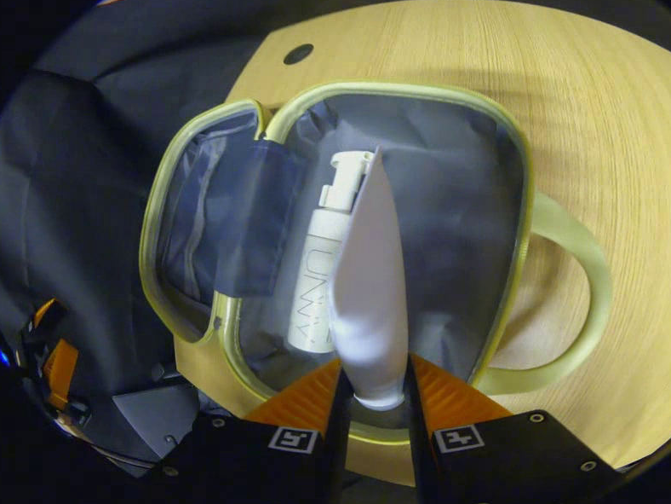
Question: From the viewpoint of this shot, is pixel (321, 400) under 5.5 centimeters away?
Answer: no

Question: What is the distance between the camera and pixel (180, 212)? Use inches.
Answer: ~14 inches

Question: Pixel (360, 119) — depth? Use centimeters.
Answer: ~22 centimeters

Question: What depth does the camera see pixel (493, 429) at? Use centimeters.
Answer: ~6 centimeters

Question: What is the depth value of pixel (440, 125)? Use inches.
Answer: ~7 inches

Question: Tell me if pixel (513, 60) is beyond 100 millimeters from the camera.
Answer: yes

